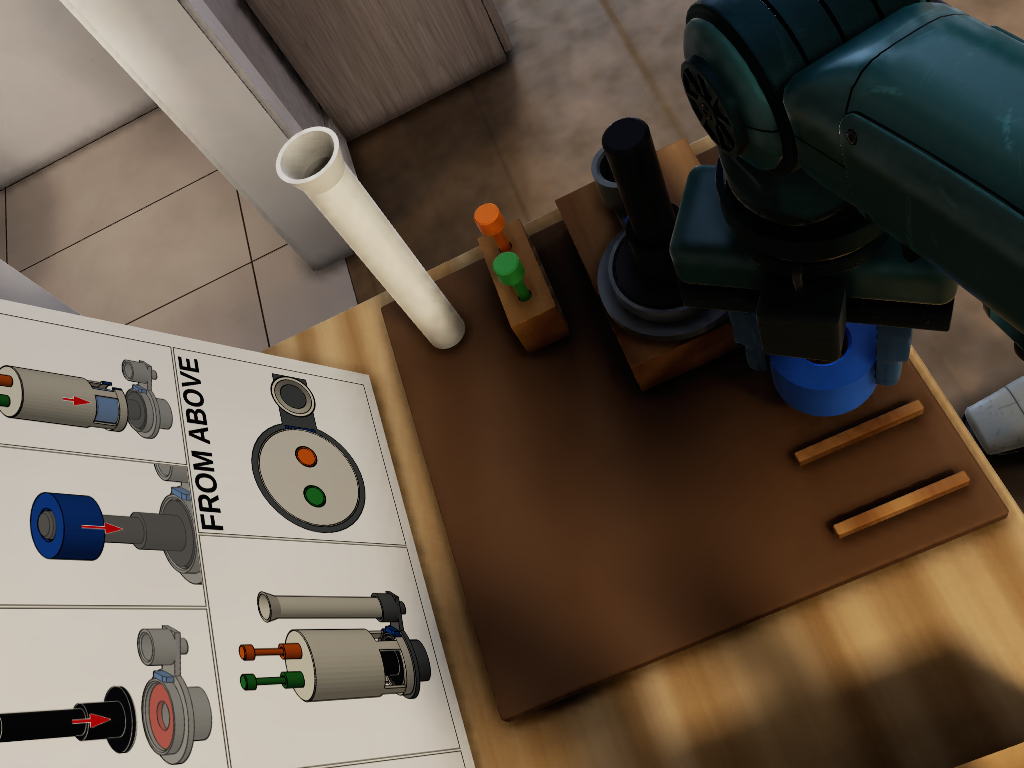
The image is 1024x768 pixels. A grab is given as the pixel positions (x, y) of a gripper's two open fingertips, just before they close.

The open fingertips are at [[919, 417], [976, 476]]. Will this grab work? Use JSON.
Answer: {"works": false, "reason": "slips"}

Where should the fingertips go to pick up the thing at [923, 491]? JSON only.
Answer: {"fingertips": [[886, 482], [915, 532]]}

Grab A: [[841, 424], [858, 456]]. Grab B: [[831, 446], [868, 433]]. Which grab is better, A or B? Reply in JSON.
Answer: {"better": "A", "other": "too_narrow"}

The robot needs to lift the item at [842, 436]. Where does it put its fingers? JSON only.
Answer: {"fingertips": [[844, 414], [871, 459]]}

